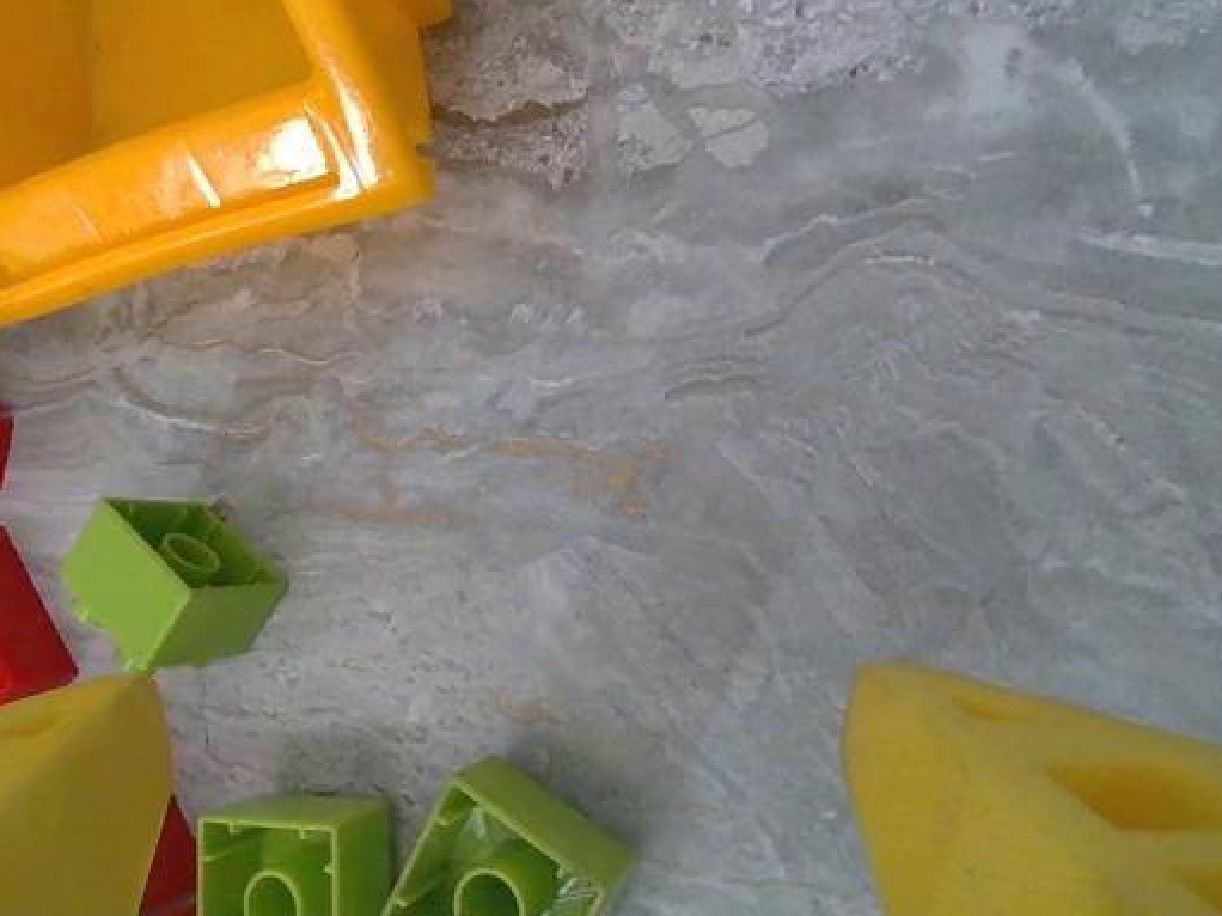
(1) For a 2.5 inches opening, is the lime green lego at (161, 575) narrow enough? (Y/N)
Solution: Y
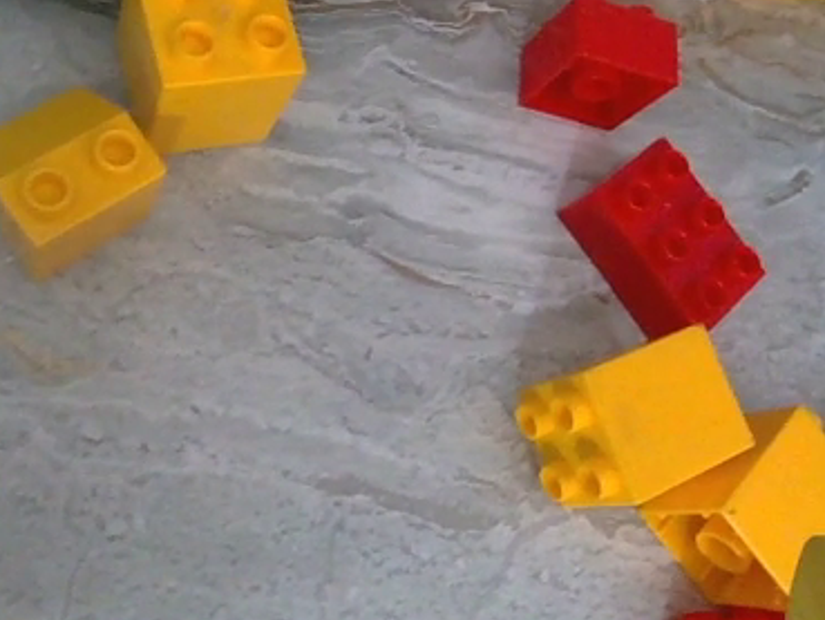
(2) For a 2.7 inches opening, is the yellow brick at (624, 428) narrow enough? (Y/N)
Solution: Y
